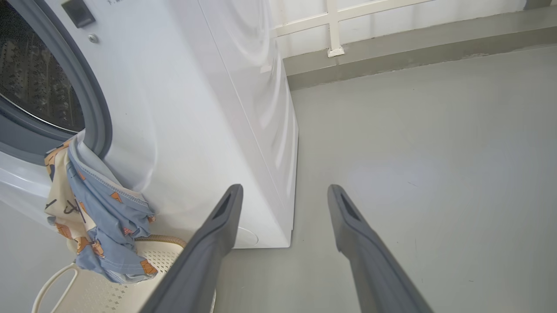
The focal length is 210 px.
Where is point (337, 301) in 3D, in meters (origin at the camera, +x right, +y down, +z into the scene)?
(0.102, 0.255, 0.367)

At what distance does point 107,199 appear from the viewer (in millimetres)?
314

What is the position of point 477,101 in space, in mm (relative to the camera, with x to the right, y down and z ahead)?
(579, -161, 597)

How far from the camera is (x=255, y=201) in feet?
1.076

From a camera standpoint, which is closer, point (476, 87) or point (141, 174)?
point (141, 174)

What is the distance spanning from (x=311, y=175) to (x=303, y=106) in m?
0.366

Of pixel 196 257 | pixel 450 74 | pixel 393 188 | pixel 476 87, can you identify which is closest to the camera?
pixel 196 257

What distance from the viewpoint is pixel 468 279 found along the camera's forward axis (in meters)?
0.332

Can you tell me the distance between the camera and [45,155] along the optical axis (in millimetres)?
341

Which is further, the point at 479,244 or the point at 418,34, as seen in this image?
the point at 418,34

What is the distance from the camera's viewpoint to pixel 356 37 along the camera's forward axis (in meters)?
0.968

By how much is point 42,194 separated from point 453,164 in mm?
864

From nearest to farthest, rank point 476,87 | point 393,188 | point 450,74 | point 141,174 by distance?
1. point 141,174
2. point 393,188
3. point 476,87
4. point 450,74

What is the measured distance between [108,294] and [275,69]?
0.620 meters

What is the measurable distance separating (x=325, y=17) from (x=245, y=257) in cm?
89.9

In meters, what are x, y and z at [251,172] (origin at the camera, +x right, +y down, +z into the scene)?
(-0.037, 0.023, 0.288)

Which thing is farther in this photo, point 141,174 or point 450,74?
point 450,74

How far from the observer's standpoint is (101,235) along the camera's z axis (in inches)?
12.72

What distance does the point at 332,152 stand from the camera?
0.619 meters

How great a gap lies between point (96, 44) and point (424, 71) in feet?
3.114

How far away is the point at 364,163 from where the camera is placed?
0.559 m

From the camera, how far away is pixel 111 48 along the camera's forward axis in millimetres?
194

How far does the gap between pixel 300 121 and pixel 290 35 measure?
46.2 centimetres
